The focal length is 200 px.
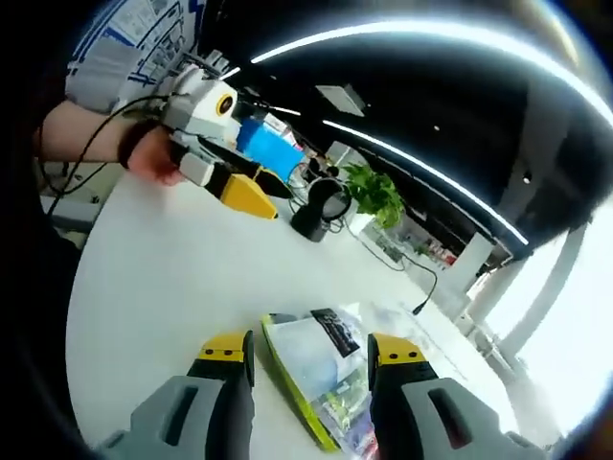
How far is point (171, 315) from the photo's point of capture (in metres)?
0.102

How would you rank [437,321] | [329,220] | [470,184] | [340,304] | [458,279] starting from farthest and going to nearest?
[458,279]
[470,184]
[437,321]
[329,220]
[340,304]

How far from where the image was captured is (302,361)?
12.5 centimetres

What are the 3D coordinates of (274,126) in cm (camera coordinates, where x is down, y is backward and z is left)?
(-34.1, -55.6, 13.8)

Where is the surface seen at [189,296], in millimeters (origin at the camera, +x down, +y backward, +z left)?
(46, -126, 98)

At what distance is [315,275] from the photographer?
306mm

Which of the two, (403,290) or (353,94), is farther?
(353,94)

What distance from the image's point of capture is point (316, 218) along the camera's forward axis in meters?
0.407

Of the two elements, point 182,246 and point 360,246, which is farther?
point 360,246

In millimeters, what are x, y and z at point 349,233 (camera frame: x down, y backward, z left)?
(-13, -857, -128)

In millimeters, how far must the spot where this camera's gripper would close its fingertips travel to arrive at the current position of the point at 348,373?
60

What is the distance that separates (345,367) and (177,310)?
0.137 metres

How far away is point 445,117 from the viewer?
2.071 metres

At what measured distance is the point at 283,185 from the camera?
0.237 metres

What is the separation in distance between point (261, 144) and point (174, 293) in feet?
1.851

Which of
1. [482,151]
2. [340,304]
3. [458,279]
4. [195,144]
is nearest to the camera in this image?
[195,144]

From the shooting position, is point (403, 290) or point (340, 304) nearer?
point (340, 304)

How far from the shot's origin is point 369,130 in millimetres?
4146

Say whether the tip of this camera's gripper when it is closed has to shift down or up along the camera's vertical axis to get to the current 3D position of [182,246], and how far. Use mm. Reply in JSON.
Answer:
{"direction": "up", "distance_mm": 45}

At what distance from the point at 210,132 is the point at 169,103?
0.065 meters

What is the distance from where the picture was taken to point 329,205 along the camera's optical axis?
15.71 inches

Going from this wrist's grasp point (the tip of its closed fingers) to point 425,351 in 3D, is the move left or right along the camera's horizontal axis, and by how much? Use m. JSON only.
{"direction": "right", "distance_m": 0.198}

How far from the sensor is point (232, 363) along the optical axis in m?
0.068

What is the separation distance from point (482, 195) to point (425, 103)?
1994 millimetres

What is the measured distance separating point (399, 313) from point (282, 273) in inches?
11.81

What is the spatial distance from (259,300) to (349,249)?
443 millimetres

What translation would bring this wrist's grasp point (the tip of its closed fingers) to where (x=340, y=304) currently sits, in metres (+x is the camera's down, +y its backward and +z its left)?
(0.042, -0.151, -0.020)
